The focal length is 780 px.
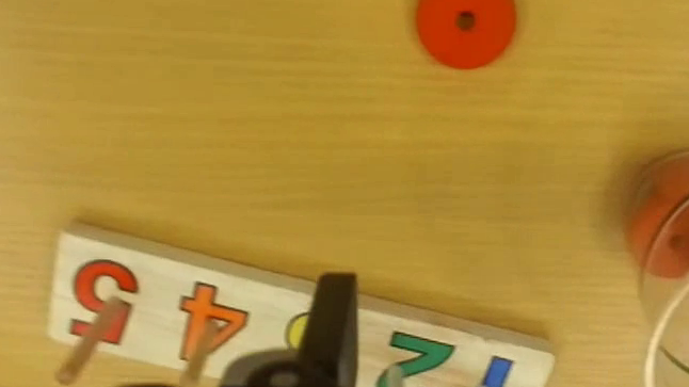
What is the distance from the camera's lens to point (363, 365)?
0.348m

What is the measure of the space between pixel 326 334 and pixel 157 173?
211 millimetres

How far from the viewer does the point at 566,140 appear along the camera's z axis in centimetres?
30.6

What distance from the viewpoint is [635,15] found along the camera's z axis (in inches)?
11.13

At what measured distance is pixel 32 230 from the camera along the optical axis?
34.3 centimetres

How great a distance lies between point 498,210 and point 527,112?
0.044m

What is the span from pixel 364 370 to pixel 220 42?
15.5cm

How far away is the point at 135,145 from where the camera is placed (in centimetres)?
32.2

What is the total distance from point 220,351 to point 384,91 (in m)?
0.138

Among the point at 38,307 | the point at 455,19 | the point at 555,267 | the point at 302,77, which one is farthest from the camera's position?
the point at 38,307

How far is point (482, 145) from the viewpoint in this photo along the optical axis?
310mm

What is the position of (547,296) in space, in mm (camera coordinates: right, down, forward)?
(90, 46, 337)

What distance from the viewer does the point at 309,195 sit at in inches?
12.83

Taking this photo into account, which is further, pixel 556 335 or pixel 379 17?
pixel 556 335

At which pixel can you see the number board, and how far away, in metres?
(268,302), 0.337 metres

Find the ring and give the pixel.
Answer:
[466,35]

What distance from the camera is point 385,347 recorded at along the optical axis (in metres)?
0.343

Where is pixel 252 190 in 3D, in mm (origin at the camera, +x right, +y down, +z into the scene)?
(-37, -1, 327)

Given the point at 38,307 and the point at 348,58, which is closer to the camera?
the point at 348,58
